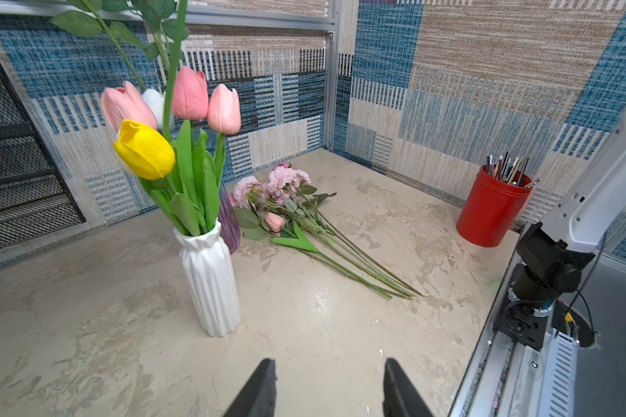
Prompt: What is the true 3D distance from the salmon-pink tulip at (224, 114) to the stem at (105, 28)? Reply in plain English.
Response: roughly 28.0 centimetres

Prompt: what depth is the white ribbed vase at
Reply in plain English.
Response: 31.6 centimetres.

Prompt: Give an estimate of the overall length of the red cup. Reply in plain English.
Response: It's 15.2 centimetres long.

